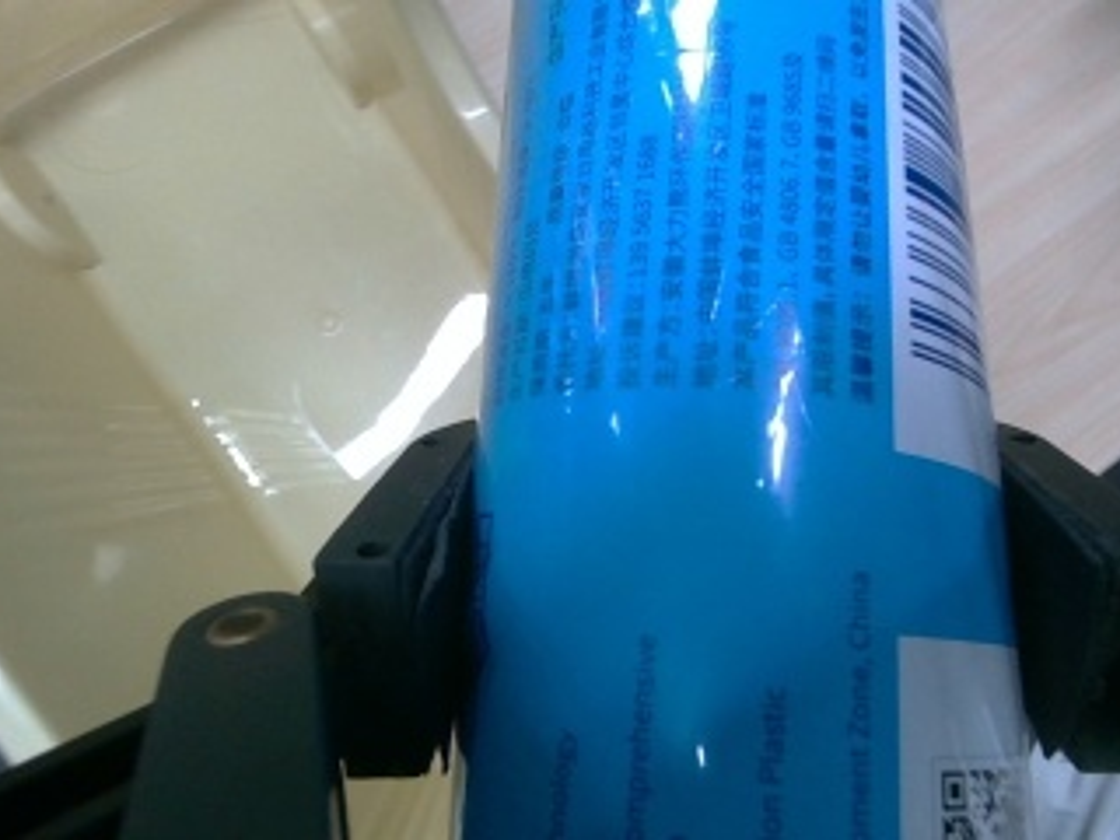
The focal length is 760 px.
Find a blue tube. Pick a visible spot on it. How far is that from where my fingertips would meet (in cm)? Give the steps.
Where the fingertips would meet: at (716, 463), depth ≈ 11.2 cm
Blue tube: at (747, 673), depth ≈ 6.4 cm
Ahead = object depth − fingertip depth = 6.4 − 11.2 = -4.8 cm
Right of the fingertips ≈ -0.2 cm
Down from the fingertips ≈ 1.5 cm
Distance = √(ahead² + right² + down²) = √((-4.8)² + (-0.2)² + 1.5²) = 5.0 cm
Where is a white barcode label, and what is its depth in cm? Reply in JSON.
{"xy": [943, 411], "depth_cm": 7.5}
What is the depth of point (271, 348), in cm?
31.2
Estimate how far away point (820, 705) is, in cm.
6.3
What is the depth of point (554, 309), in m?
0.077
